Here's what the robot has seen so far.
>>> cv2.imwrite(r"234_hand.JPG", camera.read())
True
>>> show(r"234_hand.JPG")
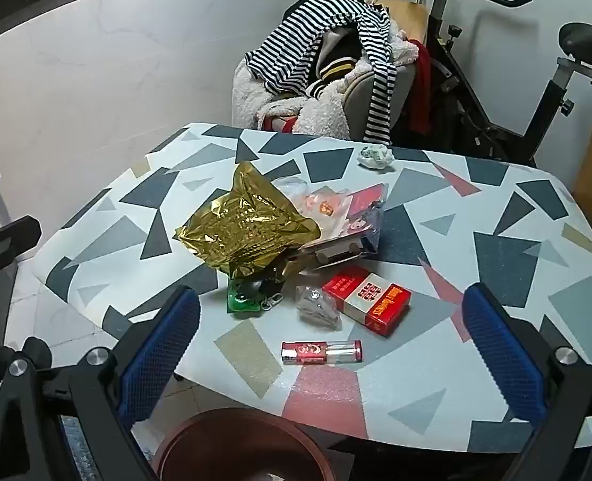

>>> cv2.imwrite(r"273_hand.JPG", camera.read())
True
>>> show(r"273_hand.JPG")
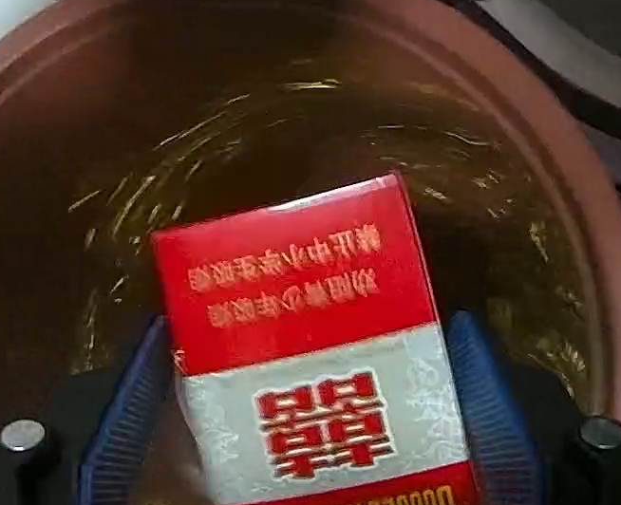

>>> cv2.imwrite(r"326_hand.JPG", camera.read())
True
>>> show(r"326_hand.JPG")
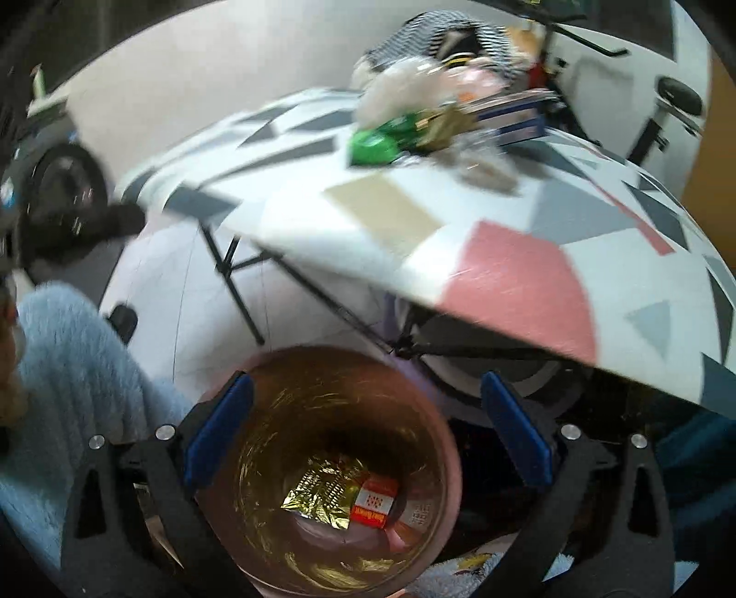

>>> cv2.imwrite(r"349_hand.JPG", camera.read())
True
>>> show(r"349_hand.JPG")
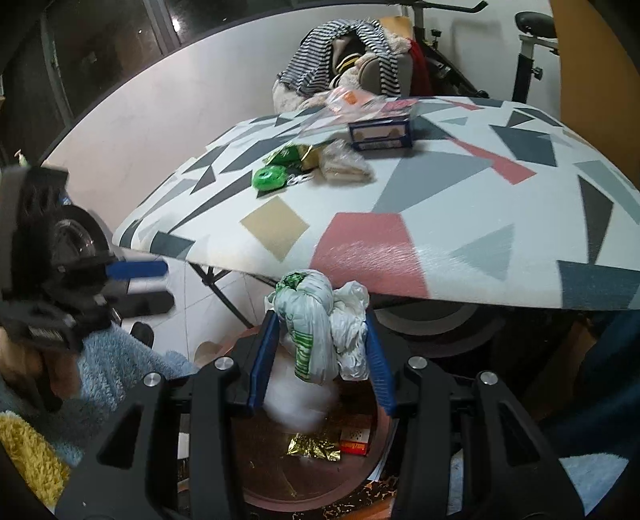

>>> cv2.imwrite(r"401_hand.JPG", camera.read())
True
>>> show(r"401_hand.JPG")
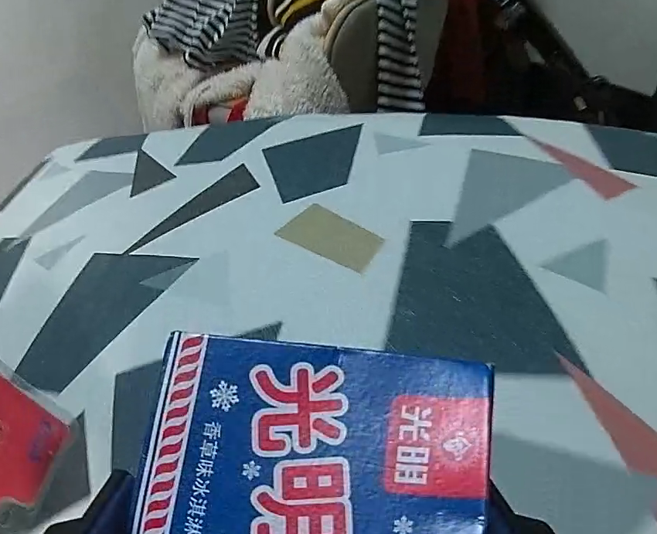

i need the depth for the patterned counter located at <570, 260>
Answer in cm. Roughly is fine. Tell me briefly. 30 cm or so.
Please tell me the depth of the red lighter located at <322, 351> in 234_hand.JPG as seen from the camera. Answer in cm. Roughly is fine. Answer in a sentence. The depth is 33 cm.
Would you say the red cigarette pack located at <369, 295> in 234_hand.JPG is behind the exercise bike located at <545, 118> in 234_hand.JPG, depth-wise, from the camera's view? No.
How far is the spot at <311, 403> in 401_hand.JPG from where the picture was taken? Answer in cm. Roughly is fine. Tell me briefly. Estimated at 10 cm.
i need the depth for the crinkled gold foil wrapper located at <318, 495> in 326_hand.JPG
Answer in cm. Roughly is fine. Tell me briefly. Roughly 36 cm.
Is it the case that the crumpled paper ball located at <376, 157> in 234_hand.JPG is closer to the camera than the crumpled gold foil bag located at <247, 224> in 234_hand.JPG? No.
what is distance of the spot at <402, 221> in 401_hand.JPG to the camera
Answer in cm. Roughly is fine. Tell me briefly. Close to 36 cm.
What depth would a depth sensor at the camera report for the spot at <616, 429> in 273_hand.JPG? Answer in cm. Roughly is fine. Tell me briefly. Estimated at 8 cm.
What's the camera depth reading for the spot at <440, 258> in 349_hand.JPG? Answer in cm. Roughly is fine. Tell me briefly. 15 cm from the camera.
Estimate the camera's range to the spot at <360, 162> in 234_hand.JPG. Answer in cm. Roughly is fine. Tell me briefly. Roughly 62 cm.
